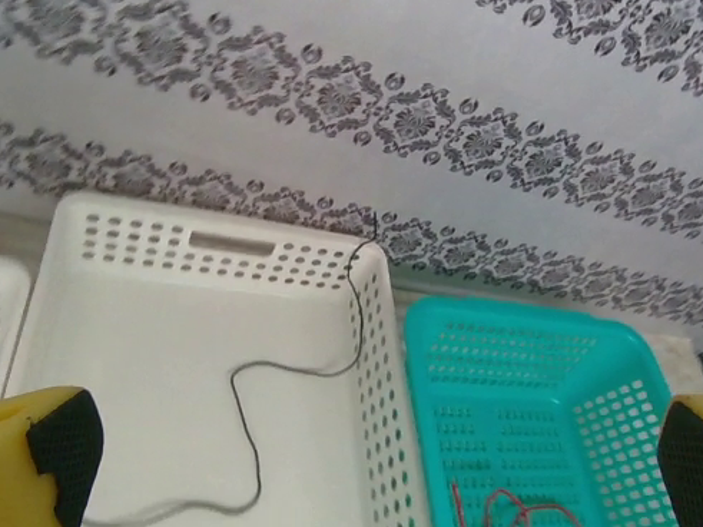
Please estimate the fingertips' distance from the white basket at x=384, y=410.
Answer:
35.1 cm
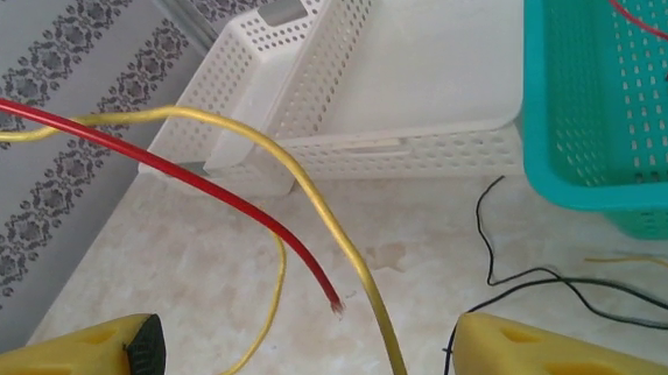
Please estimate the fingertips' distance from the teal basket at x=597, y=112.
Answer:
34.8 cm
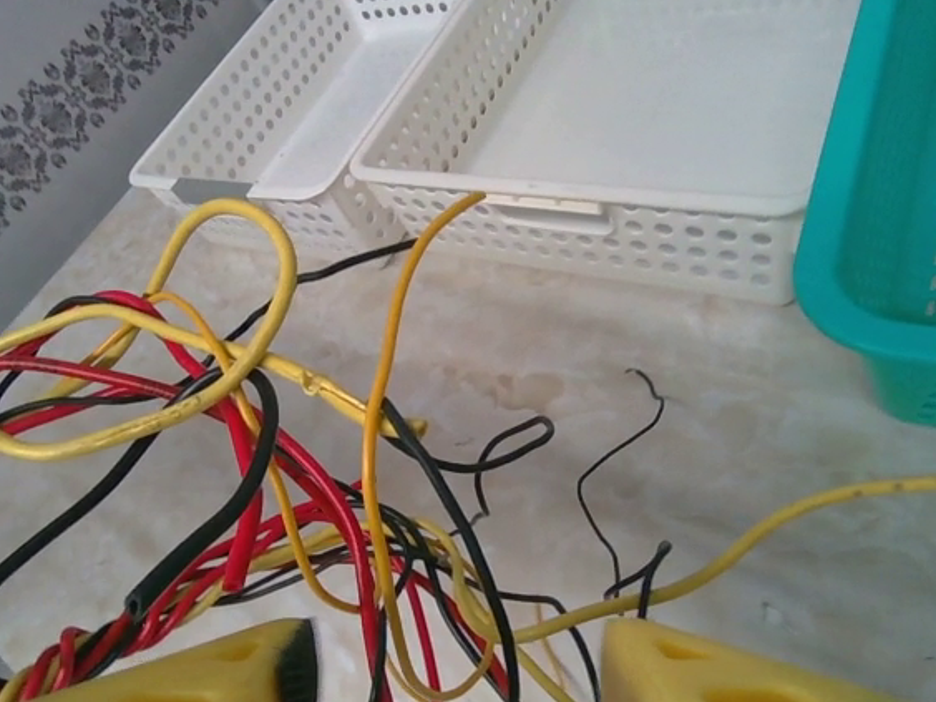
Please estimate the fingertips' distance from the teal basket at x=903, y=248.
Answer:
32.3 cm
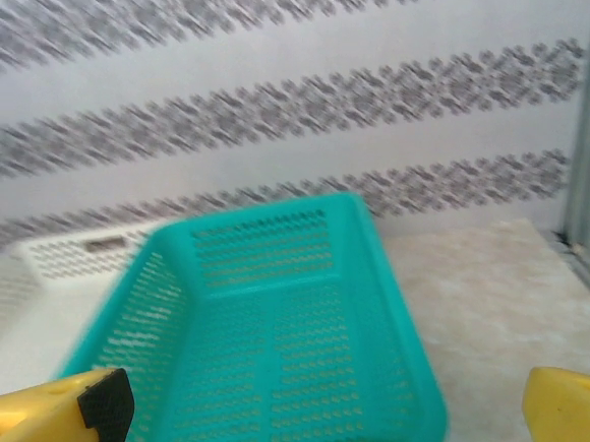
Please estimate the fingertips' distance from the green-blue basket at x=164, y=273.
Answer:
41.3 cm
